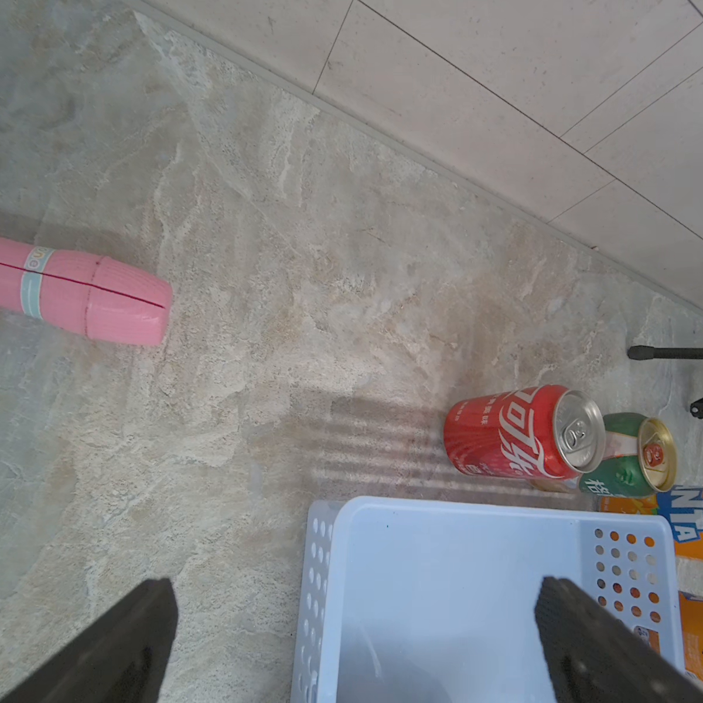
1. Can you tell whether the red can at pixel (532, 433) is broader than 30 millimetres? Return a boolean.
true
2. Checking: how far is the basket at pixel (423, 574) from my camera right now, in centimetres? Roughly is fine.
31 centimetres
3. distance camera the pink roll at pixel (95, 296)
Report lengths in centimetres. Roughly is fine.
21 centimetres
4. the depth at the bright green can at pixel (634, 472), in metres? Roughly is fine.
0.29 metres
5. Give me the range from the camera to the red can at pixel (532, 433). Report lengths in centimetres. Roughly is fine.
26 centimetres
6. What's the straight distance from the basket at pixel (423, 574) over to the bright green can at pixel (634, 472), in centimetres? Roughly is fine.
18 centimetres
